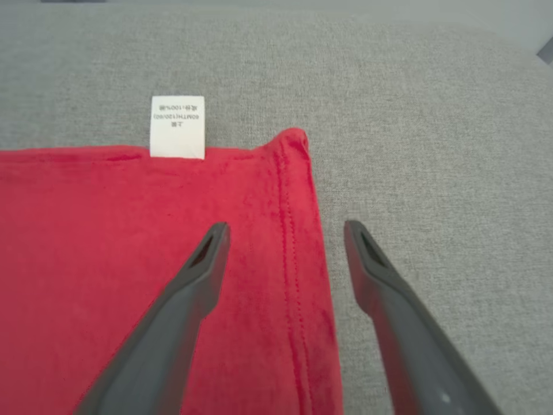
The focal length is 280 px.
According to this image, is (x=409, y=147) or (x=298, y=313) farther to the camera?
(x=409, y=147)

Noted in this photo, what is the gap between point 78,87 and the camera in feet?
0.544

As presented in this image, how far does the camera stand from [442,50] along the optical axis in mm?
222

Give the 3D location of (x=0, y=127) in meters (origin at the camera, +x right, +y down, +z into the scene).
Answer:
(-0.151, -0.044, 0.148)

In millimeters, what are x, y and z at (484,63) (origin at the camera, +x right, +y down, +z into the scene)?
(168, -117, 224)

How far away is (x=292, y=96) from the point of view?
179 mm

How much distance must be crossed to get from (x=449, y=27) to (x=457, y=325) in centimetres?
25.4

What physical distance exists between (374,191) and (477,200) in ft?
0.208

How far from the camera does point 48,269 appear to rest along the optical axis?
11.8 cm

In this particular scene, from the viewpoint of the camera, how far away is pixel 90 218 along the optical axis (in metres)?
0.129

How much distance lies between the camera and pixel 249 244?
0.132 m

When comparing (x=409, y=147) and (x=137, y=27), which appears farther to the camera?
(x=137, y=27)

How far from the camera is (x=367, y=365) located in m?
0.121

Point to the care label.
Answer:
(177, 127)

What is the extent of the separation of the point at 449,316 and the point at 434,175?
79 mm

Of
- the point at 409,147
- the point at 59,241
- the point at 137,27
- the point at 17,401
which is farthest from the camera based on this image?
the point at 137,27

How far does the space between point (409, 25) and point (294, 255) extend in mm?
232

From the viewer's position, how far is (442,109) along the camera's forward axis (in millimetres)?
191

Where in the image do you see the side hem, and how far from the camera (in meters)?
(298, 260), 0.129 meters
